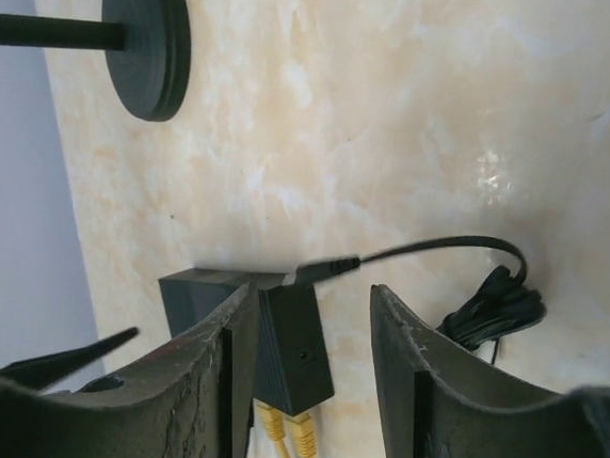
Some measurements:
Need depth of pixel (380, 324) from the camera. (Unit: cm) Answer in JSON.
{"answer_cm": 12.5}
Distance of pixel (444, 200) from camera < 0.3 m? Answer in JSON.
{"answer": true}
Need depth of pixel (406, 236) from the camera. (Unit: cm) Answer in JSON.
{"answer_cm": 18.3}
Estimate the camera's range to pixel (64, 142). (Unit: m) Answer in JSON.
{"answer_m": 0.550}
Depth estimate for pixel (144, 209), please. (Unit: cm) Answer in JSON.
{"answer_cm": 39.7}
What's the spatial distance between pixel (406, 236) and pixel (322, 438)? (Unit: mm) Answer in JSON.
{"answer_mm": 142}
